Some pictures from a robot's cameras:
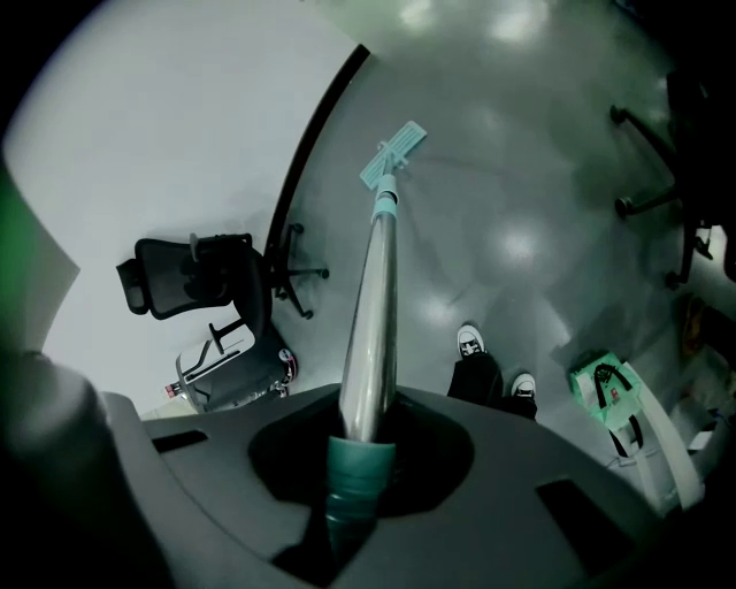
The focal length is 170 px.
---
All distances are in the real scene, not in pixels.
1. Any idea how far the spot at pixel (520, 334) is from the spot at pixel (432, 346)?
Around 386 millimetres.
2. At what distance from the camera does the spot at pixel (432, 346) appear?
Its depth is about 782 millimetres.
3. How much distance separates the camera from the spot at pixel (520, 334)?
The spot at pixel (520, 334) sits about 552 millimetres away.
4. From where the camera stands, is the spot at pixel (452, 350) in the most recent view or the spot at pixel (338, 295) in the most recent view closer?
It looks like the spot at pixel (452, 350) in the most recent view is nearer.
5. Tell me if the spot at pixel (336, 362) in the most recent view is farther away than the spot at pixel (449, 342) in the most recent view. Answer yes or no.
Yes.
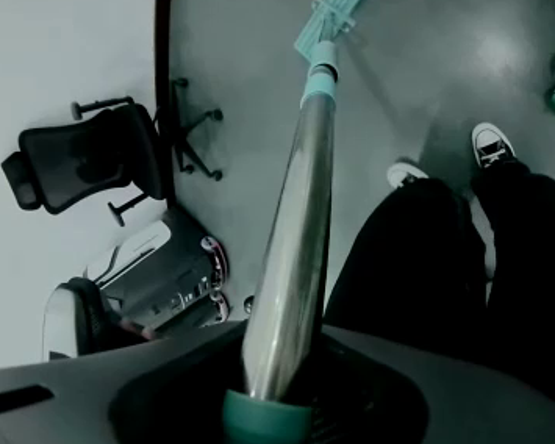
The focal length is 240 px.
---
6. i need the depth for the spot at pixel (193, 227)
It's roughly 1964 millimetres from the lens.
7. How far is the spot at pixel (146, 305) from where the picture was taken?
It's about 1548 millimetres away.
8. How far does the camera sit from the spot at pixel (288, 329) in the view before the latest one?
It's about 1552 millimetres away.
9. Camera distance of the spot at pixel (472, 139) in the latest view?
Close to 516 millimetres.
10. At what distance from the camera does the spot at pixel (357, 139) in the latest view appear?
That's 772 millimetres.
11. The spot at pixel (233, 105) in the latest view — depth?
The camera is 1091 millimetres from the spot at pixel (233, 105) in the latest view.
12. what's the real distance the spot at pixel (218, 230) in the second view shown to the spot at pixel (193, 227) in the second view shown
About 294 millimetres.
